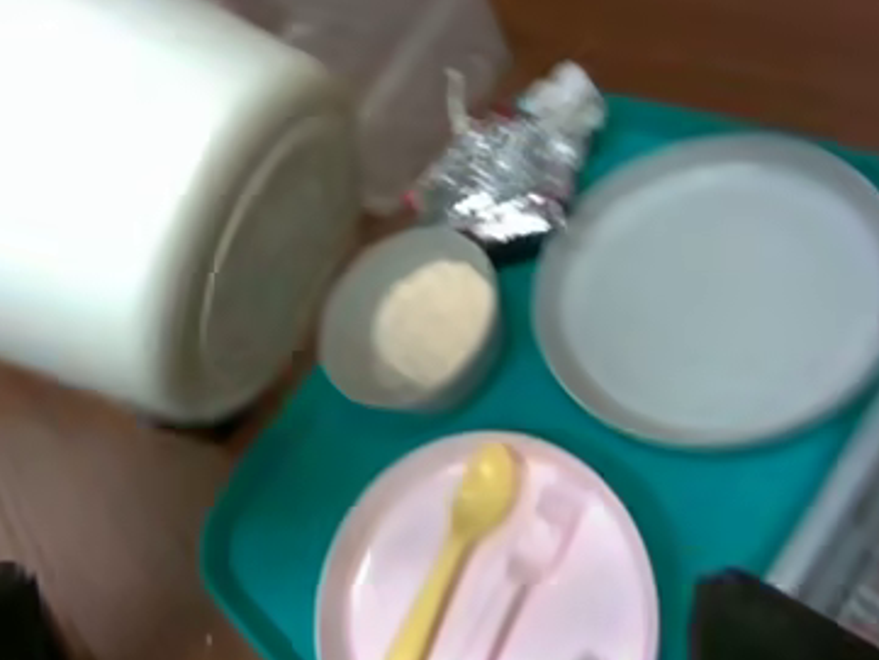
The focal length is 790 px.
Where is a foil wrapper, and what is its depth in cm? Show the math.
Pixel: (497, 188)
Opposite edges: (454, 132), (577, 171)
Size in the image = √((577 − 454)² + (171 − 132)²) = 129 px
Real size ≈ 8.0 cm
Depth = focal length × real size ÷ size in the image = 790 × 8.0 ÷ 129 = 49.0 cm
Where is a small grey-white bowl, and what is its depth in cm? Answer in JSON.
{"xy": [427, 244], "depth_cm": 50.8}
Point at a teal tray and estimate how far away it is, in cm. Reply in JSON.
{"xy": [719, 502], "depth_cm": 38.0}
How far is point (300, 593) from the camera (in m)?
0.48
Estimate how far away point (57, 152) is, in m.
0.11
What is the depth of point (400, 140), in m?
0.55
